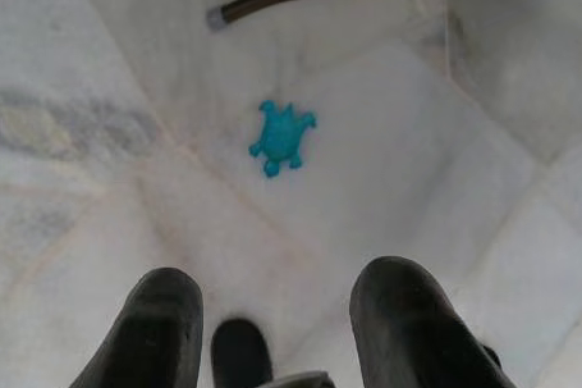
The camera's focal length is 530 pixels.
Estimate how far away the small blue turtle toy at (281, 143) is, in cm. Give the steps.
Physical size ≈ 9.1 cm
Edges: (273, 177), (291, 104)
Size in the image = √((291 - 273)² + (177 - 104)²) = 75 px
Distance = focal length × physical size / size in the image = 530 × 9.1 / 75 = 64.3 cm
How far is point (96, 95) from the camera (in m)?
0.653
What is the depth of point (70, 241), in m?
0.644
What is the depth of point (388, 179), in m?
0.661
